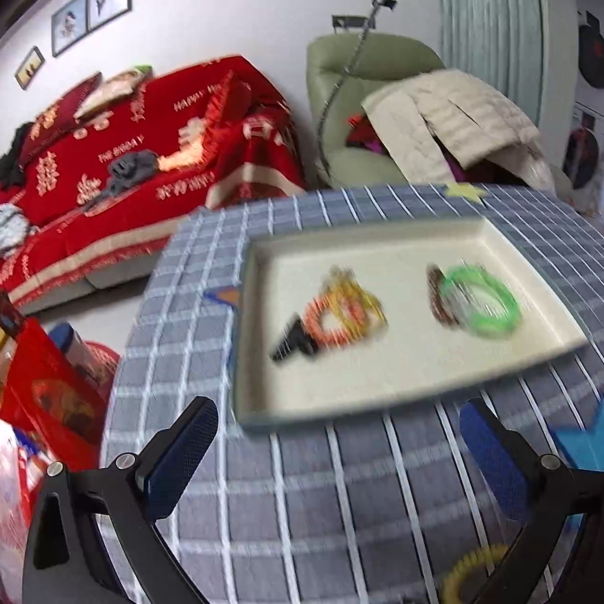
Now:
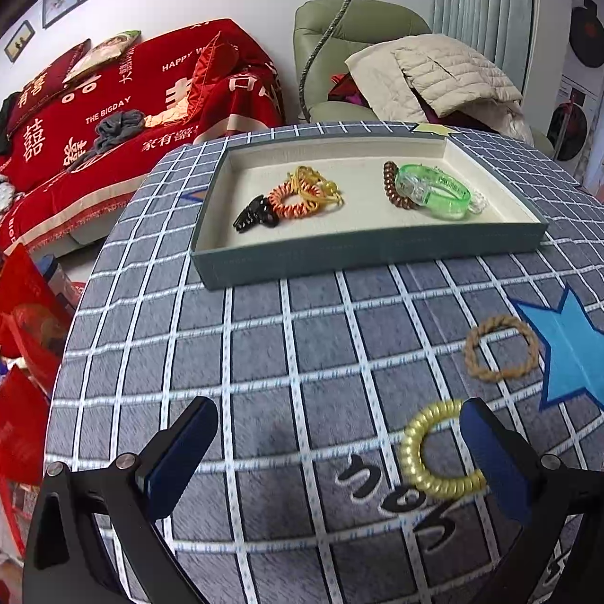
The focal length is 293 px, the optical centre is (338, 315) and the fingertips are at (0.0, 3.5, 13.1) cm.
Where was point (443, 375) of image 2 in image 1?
[484, 529]
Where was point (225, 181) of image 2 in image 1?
[252, 288]
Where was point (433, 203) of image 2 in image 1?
[480, 323]
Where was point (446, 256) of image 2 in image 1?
[489, 381]
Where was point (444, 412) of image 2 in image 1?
[482, 556]
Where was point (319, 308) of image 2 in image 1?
[370, 464]
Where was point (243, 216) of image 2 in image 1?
[279, 344]
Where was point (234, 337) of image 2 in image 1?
[288, 494]
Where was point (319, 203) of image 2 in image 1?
[361, 327]
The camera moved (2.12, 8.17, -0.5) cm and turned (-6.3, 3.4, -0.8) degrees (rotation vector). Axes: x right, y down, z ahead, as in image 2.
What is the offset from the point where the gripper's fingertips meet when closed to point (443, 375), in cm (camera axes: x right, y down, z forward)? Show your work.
In image 1: (484, 529)
Lens distortion: too large to triangulate
Estimated depth: about 15.7 cm
Right of the camera: about 6.0 cm
Down from the camera: about 3.4 cm
From the fingertips = (right, down, depth) - fingertips = (6.0, 3.4, 15.7) - (0.0, 3.5, 13.1) = (6.0, -0.1, 2.6) cm
If I closed now, would that point be between the fingertips? no
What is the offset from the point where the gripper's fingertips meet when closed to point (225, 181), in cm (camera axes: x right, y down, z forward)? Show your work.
In image 1: (252, 288)
Lens distortion: too large to triangulate
Estimated depth: about 27.1 cm
Right of the camera: about -12.0 cm
Down from the camera: about -14.2 cm
From the fingertips = (right, down, depth) - fingertips = (-12.0, -14.2, 27.1) - (0.0, 3.5, 13.1) = (-12.0, -17.7, 14.0) cm
If I closed now, would that point be between the fingertips? no
